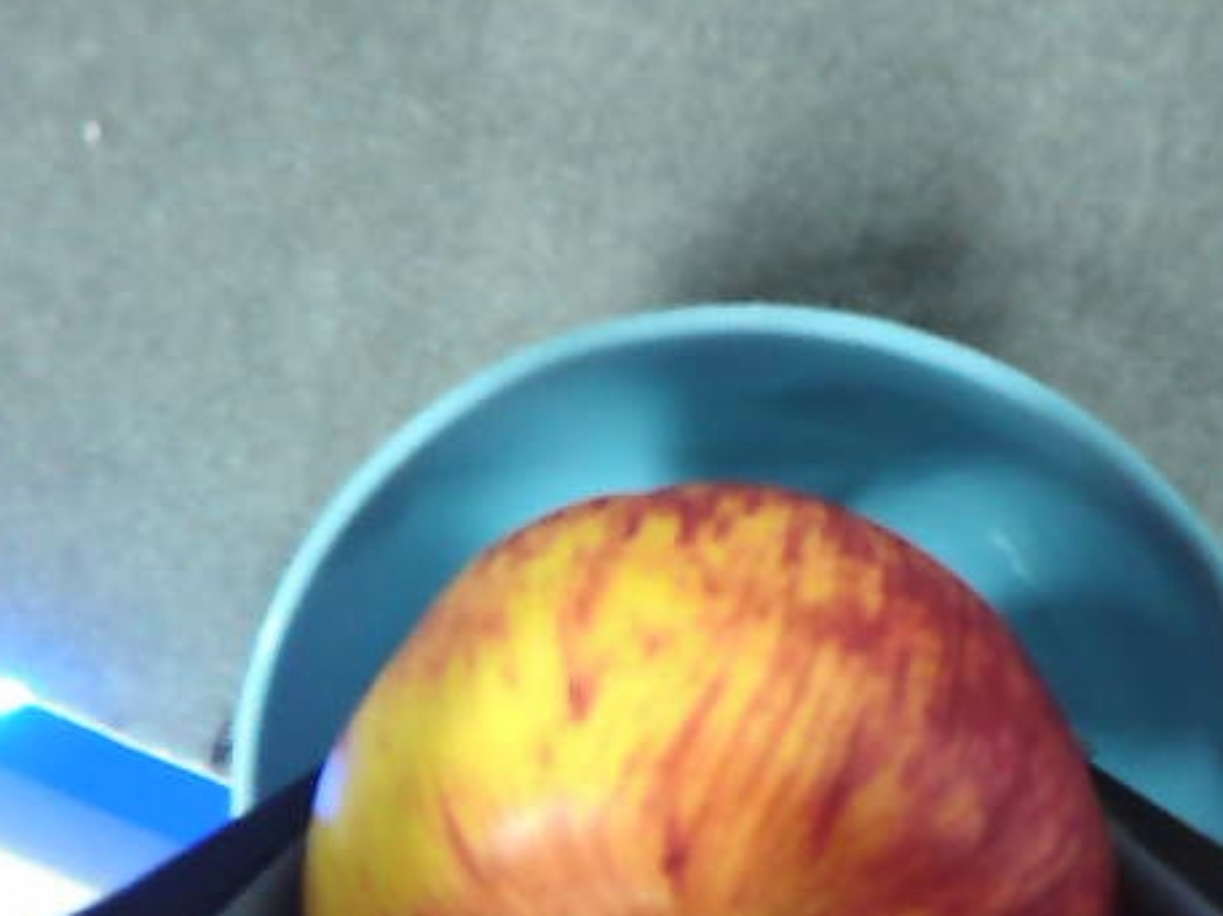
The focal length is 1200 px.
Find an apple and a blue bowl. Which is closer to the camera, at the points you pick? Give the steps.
Apple: pixel (710, 802), depth ≈ 8.2 cm
Blue bowl: pixel (865, 413), depth ≈ 15.4 cm
Comparison: 8.2 < 15.4
Closer to the camera: apple
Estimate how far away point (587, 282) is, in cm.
18.2
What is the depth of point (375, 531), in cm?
14.3
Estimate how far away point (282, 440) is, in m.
0.192
